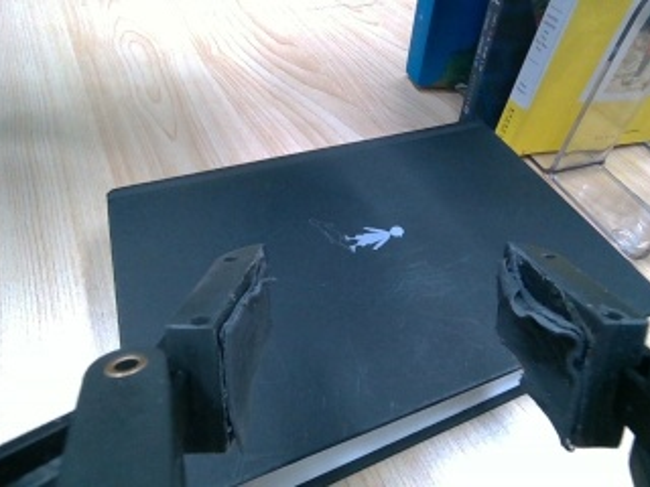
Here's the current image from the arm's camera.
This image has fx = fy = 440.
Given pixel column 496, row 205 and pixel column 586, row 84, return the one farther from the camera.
pixel column 586, row 84

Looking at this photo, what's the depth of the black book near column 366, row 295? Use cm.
17.4 cm

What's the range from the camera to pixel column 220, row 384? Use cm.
7.1 cm

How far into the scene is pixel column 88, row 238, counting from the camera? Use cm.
23.8 cm

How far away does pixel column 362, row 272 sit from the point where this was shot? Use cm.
18.1 cm

